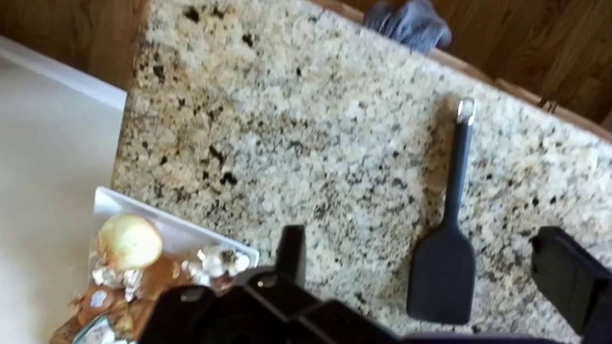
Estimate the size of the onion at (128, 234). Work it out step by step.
Actual span ≈ 8.3 cm
Endpoints: (127, 214), (131, 269)
Apparent span = √((131 − 127)² + (269 − 214)²) = 55 px
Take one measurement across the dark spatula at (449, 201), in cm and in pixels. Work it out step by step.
Actual span ≈ 33.0 cm
Endpoints: (438, 323), (459, 101)
Apparent span = √((459 − 438)² + (323 − 101)²) = 223 px
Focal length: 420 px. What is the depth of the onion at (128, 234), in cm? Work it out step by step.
Depth = focal length × actual span / apparent span = 420 × 8.3 / 55 = 63.4 cm
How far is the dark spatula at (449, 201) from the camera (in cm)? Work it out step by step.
Depth = focal length × actual span / apparent span = 420 × 33.0 / 223 = 62.2 cm
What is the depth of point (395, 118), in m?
0.561
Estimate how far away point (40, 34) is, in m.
1.568
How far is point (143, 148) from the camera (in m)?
0.646
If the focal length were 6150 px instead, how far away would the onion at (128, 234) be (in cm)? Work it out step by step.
Depth = focal length × actual span / apparent span = 6150 × 8.3 / 55 = 928.1 cm
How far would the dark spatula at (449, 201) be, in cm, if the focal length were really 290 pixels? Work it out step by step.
Depth = focal length × actual span / apparent span = 290 × 33.0 / 223 = 42.9 cm
